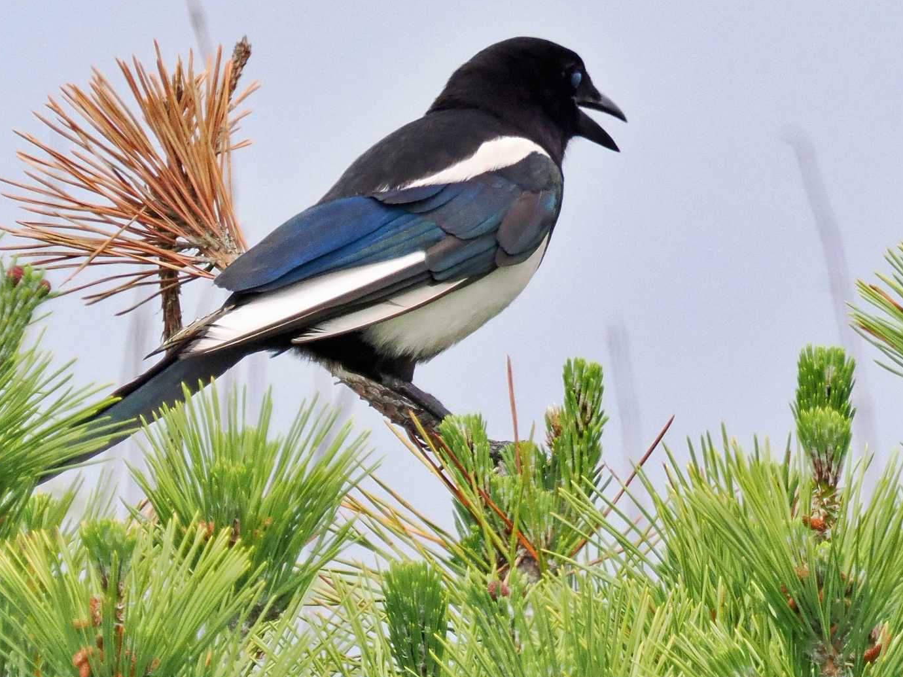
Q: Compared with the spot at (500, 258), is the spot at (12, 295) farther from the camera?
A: no
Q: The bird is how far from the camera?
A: about 97.0 centimetres
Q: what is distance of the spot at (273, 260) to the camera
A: about 89.6 centimetres
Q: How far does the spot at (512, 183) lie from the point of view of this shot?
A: about 102.9 centimetres
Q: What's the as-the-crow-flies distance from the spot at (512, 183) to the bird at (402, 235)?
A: about 8.3 centimetres
